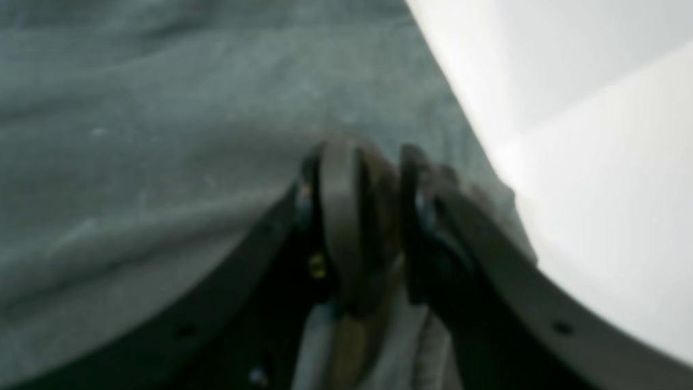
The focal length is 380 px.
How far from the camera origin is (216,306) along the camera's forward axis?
0.063m

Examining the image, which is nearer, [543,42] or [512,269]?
[512,269]

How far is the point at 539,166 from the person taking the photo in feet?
0.408

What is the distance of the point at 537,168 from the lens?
12.4 centimetres

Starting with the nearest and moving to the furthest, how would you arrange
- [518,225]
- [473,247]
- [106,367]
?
[106,367]
[473,247]
[518,225]

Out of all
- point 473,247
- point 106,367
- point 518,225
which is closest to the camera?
point 106,367

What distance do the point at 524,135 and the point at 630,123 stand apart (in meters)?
0.046

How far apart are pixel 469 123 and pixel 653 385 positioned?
9.2 centimetres

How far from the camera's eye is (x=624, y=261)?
0.403 ft

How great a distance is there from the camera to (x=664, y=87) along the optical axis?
5.36 inches

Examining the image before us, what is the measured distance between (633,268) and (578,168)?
0.132 ft

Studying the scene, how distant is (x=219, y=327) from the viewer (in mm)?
58

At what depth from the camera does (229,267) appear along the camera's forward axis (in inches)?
2.92

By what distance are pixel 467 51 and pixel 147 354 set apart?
124mm

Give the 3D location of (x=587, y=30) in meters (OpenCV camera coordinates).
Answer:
(0.092, -0.062, 0.135)

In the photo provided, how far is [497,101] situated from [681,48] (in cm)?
8.8

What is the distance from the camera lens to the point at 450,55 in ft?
0.414

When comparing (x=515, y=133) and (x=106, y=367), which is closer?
(x=106, y=367)

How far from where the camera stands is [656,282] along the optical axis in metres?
0.123

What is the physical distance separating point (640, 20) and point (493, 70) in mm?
71

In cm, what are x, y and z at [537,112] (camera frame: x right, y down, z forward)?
(6.7, -2.9, 12.7)

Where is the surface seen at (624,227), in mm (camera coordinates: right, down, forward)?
(99, 11, 125)

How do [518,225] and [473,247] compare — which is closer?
[473,247]
